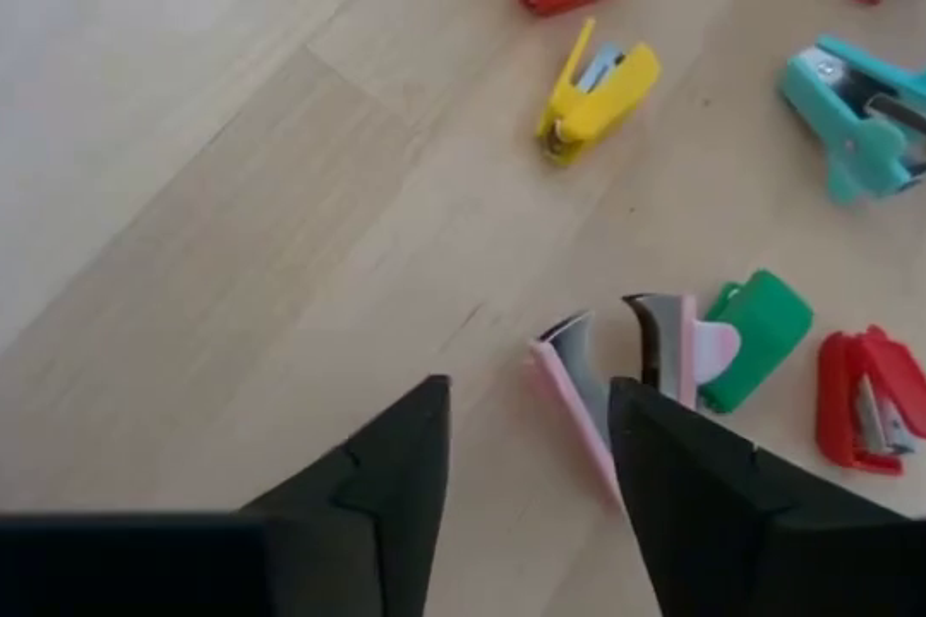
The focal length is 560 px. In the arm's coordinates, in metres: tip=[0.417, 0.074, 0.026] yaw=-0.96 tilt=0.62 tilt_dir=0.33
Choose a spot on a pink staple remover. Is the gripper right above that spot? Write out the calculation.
Pink staple remover: at (580, 372)
Spot straight below the gripper: (495, 410)
Offset right in the image ≈ 0.022 m
Offset up in the image ≈ 0.010 m
Image right, in the arm's axes = (cos(yaw), sin(yaw)) = (cos(-0.96), sin(-0.96)) = (0.574, -0.819)
Image up, in the arm's axes = (-sin(yaw), cos(yaw)) = (0.819, 0.574)
Move = offset right * image right + offset up * image up = 0.022 * (0.574, -0.819) + 0.010 * (0.819, 0.574) = (0.021, -0.012) m
Goal = tip + move = (0.417, 0.074) + (0.021, -0.012) = (0.438, 0.062) m
Length of the move = sqrt(0.021^2 + (-0.012)^2) = 0.024 m
Lined up (within 0.02 m)? 0.024 >= 0.02, so no
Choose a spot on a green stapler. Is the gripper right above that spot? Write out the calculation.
Green stapler: at (753, 335)
Spot straight below the gripper: (495, 410)
Offset right in the image ≈ 0.065 m
Offset up in the image ≈ 0.019 m
Image right, in the arm's axes = (cos(yaw), sin(yaw)) = (cos(-0.96), sin(-0.96)) = (0.574, -0.819)
Image up, in the arm's axes = (-sin(yaw), cos(yaw)) = (0.819, 0.574)
Move = offset right * image right + offset up * image up = 0.065 * (0.574, -0.819) + 0.019 * (0.819, 0.574) = (0.053, -0.042) m
Goal = tip + move = (0.417, 0.074) + (0.053, -0.042) = (0.470, 0.032) m
Length of the move = sqrt(0.053^2 + (-0.042)^2) = 0.068 m
Lined up (within 0.02 m)? 0.068 >= 0.02, so no
